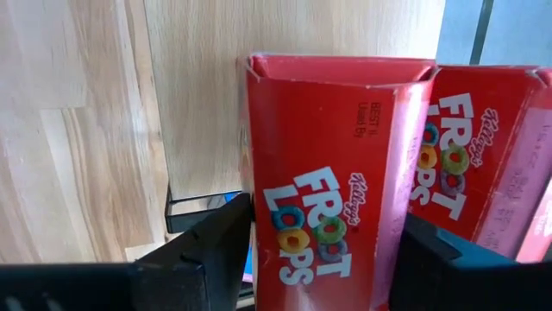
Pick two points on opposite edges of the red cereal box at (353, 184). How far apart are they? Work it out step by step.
Actual size ≈ 3.8 cm
Endpoints: (254, 182), (409, 186)
Size in pixels = √((409 - 254)² + (186 - 182)²) = 155 px
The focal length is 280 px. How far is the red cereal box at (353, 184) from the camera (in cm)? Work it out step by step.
Distance = focal length · actual size / size in pixels = 280 · 3.8 / 155 = 6.9 cm
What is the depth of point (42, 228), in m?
0.296
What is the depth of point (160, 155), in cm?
31.1
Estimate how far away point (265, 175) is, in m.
0.069
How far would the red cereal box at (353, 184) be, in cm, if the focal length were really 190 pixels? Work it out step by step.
Distance = focal length · actual size / size in pixels = 190 · 3.8 / 155 = 4.7 cm
